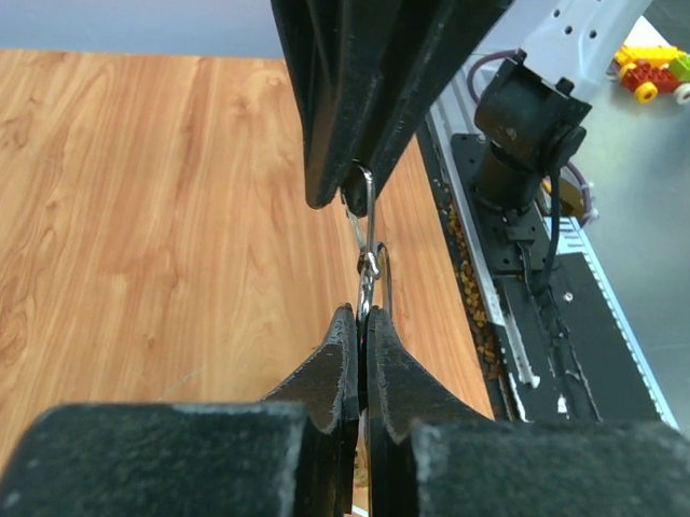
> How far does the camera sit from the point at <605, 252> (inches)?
I'd say 18.2 in.
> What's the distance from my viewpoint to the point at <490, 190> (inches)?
Close to 18.2 in.
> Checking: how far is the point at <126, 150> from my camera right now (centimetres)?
Its depth is about 49.6 cm.
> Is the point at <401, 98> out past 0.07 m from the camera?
Yes
